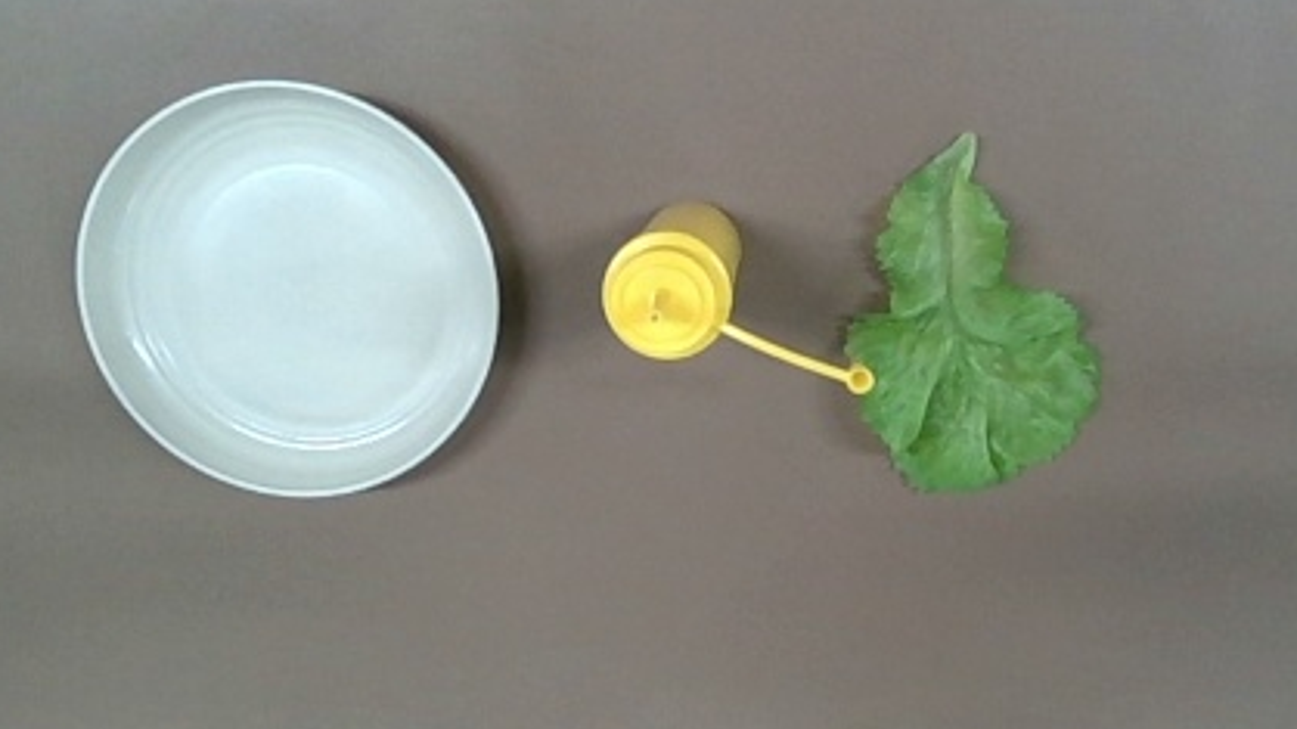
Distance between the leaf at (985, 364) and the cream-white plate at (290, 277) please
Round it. 0.34 m
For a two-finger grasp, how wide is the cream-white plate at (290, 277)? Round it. 0.20 m
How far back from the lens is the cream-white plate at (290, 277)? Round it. 0.58 m
